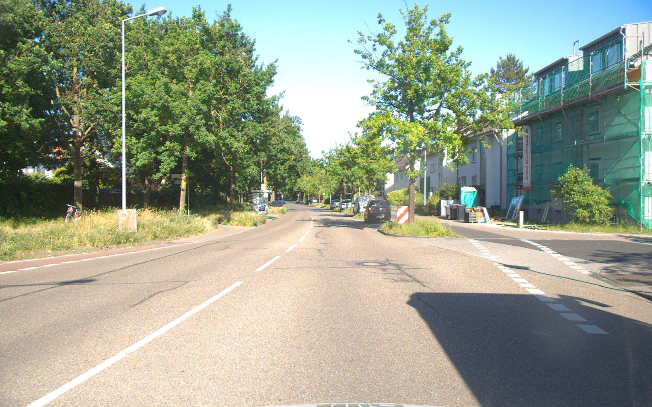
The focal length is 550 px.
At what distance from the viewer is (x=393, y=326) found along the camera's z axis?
6.80 metres

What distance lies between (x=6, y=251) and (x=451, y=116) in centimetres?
1795

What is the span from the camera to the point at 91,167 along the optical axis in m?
41.8

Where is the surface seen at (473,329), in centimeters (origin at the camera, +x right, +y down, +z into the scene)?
(173, 151, 669)

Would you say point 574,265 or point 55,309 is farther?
point 574,265

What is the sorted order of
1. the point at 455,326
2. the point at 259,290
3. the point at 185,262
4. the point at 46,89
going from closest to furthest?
the point at 455,326 → the point at 259,290 → the point at 185,262 → the point at 46,89

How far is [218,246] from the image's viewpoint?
18.9 meters

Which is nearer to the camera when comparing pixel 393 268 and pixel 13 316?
pixel 13 316

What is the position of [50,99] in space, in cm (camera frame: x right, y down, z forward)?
(-1498, -514, 2921)

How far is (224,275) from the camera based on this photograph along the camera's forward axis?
438 inches

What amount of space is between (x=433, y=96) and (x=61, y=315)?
19.5 metres

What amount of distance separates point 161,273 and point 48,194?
28.6 metres

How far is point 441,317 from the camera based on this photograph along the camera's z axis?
7.36m

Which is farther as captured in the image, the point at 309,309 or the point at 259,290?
the point at 259,290

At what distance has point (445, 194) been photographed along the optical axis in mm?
46448

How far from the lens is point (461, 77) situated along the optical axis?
25851mm

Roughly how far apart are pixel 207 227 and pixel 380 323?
2262 centimetres

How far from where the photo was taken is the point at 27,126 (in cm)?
2236

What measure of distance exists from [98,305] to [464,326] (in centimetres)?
540

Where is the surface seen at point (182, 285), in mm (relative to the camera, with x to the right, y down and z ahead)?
(-2723, 1486, 10002)

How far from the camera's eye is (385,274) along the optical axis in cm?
1133

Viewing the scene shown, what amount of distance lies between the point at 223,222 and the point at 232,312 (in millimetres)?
27151

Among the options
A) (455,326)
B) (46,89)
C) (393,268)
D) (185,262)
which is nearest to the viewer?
(455,326)
